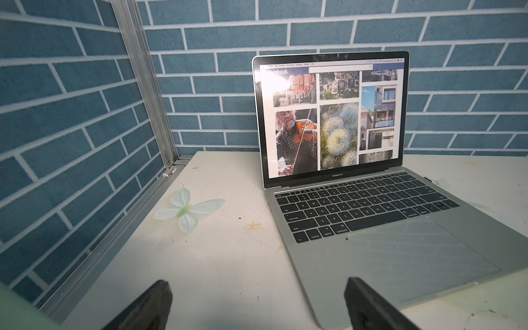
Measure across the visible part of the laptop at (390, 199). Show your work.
True span ≈ 34.8 cm
Edges: (342, 53), (424, 300)
Apparent span = sqrt((424 - 342)^2 + (300 - 53)^2) = 260 px
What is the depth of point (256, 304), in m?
0.195
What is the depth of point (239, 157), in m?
0.460
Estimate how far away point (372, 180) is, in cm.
35.7
